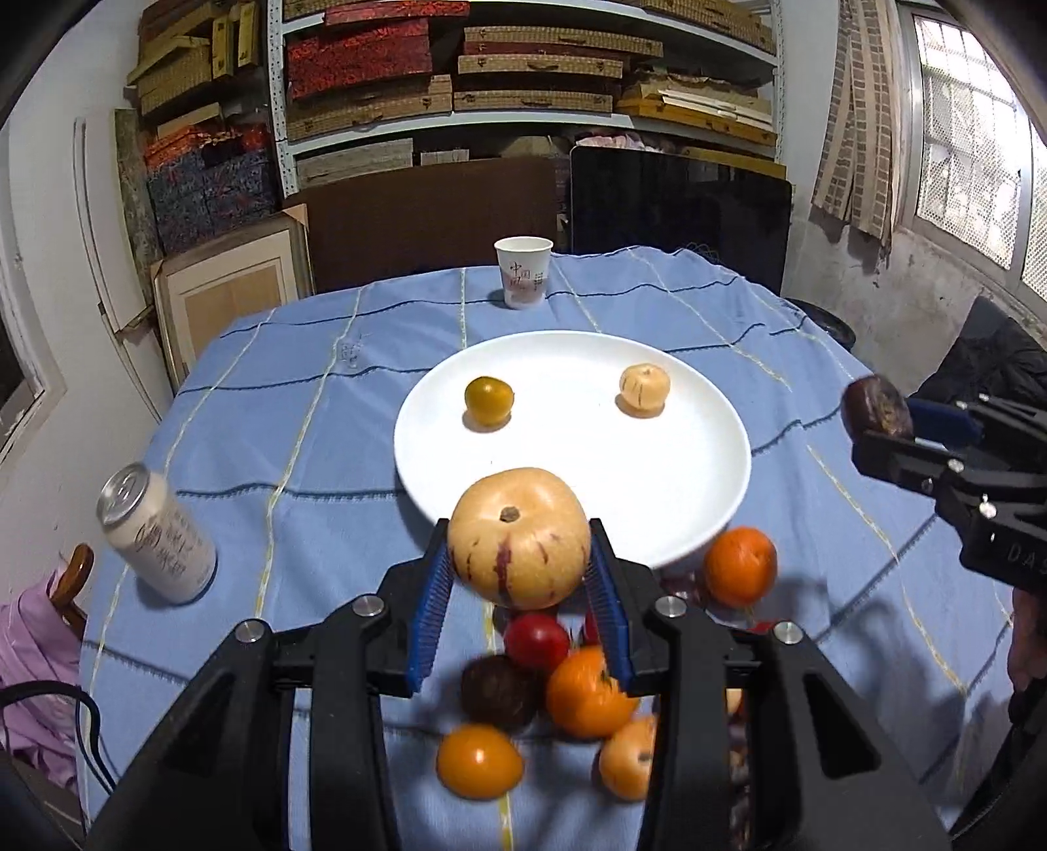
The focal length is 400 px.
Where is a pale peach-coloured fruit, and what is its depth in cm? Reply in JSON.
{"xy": [644, 390], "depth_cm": 31.3}
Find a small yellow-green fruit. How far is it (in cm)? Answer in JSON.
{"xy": [489, 400], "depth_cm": 30.1}
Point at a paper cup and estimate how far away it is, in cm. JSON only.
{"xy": [523, 272], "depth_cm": 46.8}
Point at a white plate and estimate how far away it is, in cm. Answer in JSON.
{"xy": [707, 452], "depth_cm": 28.3}
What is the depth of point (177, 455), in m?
0.296
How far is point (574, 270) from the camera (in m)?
0.604
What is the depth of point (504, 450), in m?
0.300
